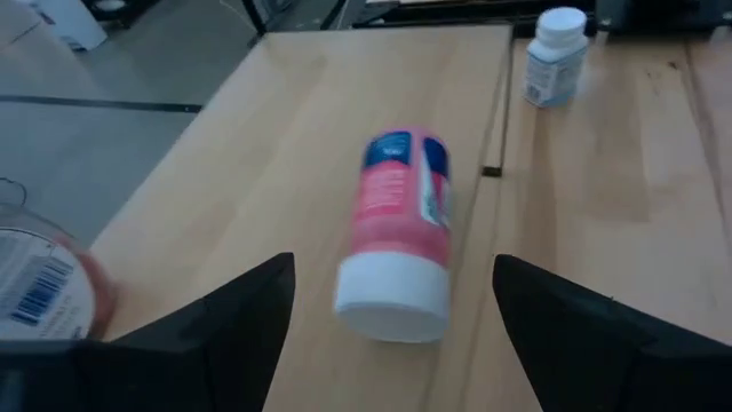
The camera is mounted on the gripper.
Prompt: Estimate the physical length of the pink white-capped bottle at 392,290 from the picture.
A: 5.6 cm
B: 4.0 cm
C: 7.8 cm
Response: C

Prompt: Estimate the pink white-capped bottle at 392,290's real width, not how big it looks in the image.
A: 3.3 cm
B: 2.0 cm
Response: A

Prompt: Which is further off, the white bottle at 557,47 or the pink white-capped bottle at 392,290?
A: the white bottle
B: the pink white-capped bottle
Response: A

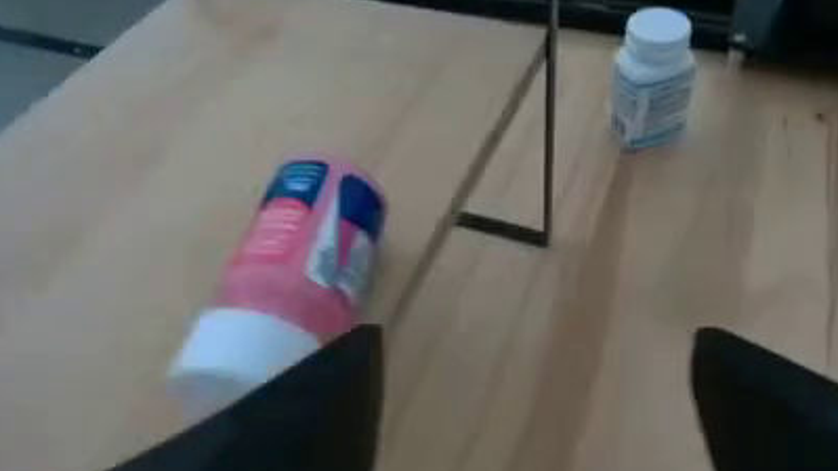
Prompt: Estimate the physical length of the bluish-white bottle at 656,59 from the picture.
A: 2.2 cm
B: 3.5 cm
C: 5.5 cm
D: 8.7 cm
Response: D

Prompt: Estimate the bluish-white bottle at 656,59's real width, not how big it looks in the image.
A: 5.2 cm
B: 21.1 cm
C: 10.5 cm
Response: A

Prompt: Which is further off, the pink bottle at 301,268 or the bluish-white bottle at 656,59?
A: the bluish-white bottle
B: the pink bottle
Response: A

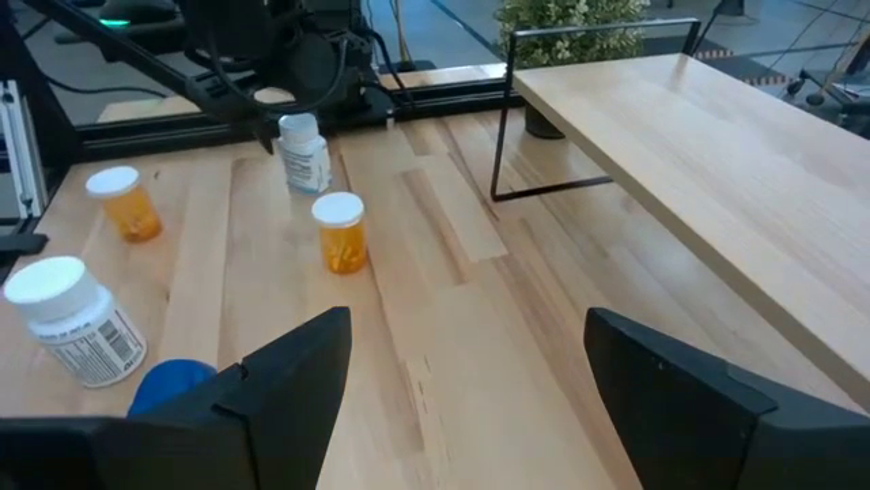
Prompt: Estimate the physical length of the white bottle at 79,325 from the picture.
A: 21.5 cm
B: 10.0 cm
Response: B

Prompt: Which is further off, the white bottle at 79,325 or the orange bottle at 113,185?
A: the white bottle
B: the orange bottle
Response: B

